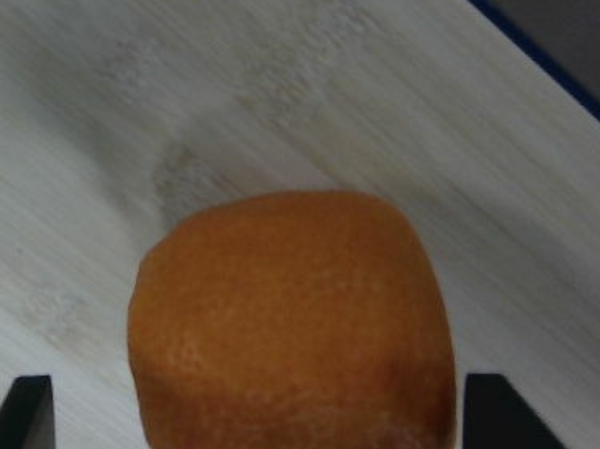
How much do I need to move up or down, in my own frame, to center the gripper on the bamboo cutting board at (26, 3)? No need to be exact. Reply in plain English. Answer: Viewed through the wrist-mounted camera, the bamboo cutting board at (26, 3) is displaced vertically from the gripper's boresight by 87 millimeters up.
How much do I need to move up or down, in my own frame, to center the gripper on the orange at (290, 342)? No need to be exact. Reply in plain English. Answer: Viewed through the wrist-mounted camera, the orange at (290, 342) is displaced vertically from the gripper's boresight by 21 millimeters up.
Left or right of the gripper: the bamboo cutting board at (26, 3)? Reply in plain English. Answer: With respect to the fingers, the bamboo cutting board at (26, 3) is located on the left.
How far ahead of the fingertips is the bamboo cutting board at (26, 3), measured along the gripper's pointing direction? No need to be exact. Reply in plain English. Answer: Along the tool axis, the bamboo cutting board at (26, 3) sits beyond the tool tip by 27 millimeters.
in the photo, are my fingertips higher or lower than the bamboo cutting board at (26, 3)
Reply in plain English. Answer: In the photo, the fingertips appear lower than the bamboo cutting board at (26, 3).
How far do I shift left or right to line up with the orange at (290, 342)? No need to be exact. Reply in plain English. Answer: Lining my fingers up with the orange at (290, 342) takes a sideways move of 5 millimeters right.
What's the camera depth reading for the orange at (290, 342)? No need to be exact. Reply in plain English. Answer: The orange at (290, 342) is at a depth of 138 millimeters.
